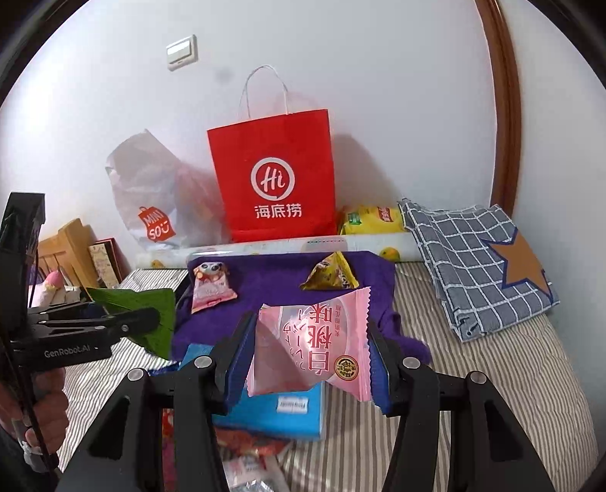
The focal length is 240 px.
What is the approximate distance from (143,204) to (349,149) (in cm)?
46.9

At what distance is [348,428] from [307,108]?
22.03 inches

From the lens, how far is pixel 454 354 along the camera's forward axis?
0.758 ft

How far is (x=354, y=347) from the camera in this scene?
0.097 m

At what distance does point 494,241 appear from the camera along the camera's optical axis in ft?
1.171

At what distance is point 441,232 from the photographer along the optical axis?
394mm

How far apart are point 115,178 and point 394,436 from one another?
0.601 meters

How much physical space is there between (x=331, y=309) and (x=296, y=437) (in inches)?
6.02

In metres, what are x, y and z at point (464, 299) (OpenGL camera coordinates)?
(0.224, -0.072, -0.266)

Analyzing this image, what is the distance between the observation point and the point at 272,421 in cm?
15.4

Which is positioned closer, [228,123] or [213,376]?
[213,376]

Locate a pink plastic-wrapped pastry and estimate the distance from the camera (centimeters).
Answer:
(314, 347), 10.2 centimeters

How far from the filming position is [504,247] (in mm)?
337

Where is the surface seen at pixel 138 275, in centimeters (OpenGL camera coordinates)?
(-40.4, -6.6, -47.4)

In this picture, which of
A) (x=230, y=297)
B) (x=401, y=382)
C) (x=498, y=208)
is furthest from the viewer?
(x=498, y=208)

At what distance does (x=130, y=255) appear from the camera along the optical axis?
2.334ft

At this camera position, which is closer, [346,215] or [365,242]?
[365,242]

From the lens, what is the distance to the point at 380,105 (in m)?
0.436
